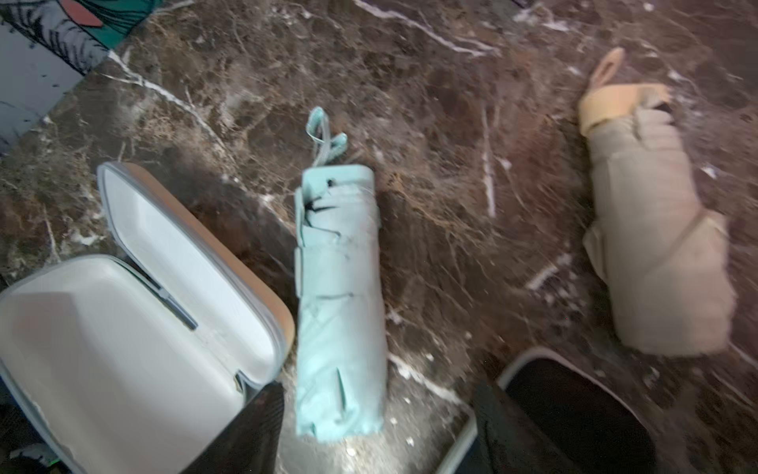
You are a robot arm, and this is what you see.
Operator: Point to the tan umbrella. Format: JSON
Robot: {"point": [656, 245]}
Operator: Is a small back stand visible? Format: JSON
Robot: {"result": false}
Operator: Locate the mint umbrella with one point. Format: JSON
Robot: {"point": [340, 303]}
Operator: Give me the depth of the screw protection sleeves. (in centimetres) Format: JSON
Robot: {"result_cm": null}
